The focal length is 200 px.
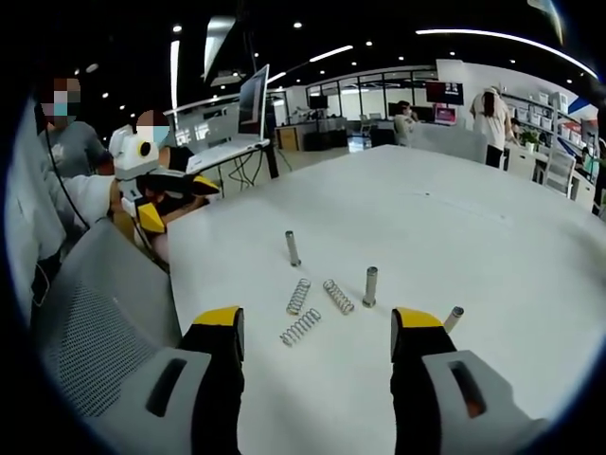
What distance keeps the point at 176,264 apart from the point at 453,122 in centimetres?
386.3

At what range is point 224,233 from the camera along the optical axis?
41.9cm

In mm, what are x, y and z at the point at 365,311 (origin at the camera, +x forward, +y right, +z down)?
(214, 63, 101)

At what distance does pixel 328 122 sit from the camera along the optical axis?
5024 mm

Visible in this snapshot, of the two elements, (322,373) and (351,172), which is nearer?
(322,373)

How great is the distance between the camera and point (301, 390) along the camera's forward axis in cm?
14.2

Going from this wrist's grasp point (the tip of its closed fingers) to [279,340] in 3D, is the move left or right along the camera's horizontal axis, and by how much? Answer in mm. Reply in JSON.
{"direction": "left", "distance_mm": 38}

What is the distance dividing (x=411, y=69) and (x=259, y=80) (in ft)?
18.095

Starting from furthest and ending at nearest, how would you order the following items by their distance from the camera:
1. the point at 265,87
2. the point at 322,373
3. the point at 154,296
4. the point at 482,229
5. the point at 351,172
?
the point at 351,172, the point at 265,87, the point at 482,229, the point at 154,296, the point at 322,373

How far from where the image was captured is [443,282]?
22.2cm

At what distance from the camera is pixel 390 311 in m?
0.207

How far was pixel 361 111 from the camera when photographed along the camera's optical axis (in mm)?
5101

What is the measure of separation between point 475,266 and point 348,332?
0.222 m

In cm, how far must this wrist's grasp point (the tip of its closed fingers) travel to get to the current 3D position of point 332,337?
9.0

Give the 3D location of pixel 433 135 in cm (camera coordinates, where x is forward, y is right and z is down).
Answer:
(89.9, 69.0, -50.5)

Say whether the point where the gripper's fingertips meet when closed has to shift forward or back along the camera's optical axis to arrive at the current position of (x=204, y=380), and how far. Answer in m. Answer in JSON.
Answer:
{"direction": "back", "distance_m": 0.081}

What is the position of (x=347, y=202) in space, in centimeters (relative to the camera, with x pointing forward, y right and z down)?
(47.0, 8.6, -5.3)

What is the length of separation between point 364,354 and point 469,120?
4380 mm

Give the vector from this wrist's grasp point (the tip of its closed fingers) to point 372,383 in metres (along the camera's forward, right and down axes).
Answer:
(0.012, 0.054, 0.086)

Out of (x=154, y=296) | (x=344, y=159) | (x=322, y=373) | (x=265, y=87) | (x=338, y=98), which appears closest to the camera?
(x=322, y=373)

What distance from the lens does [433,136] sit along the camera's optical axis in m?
0.903

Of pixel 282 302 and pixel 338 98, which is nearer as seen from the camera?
pixel 282 302

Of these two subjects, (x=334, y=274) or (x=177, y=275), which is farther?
(x=177, y=275)

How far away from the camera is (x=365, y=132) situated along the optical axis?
5.012 m

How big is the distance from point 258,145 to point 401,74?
5.673 metres

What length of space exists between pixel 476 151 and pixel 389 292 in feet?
3.335

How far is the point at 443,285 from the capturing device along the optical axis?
219 mm
